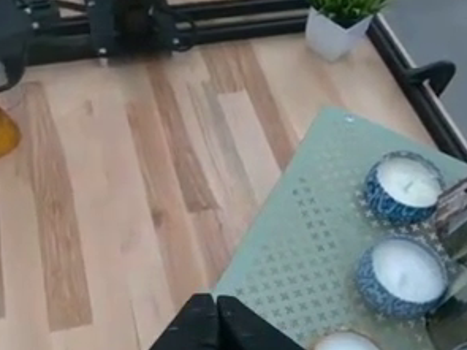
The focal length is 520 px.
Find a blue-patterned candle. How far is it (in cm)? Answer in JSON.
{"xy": [404, 186], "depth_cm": 42.3}
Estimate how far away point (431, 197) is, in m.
0.420
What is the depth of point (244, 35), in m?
0.783
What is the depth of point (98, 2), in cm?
75.4
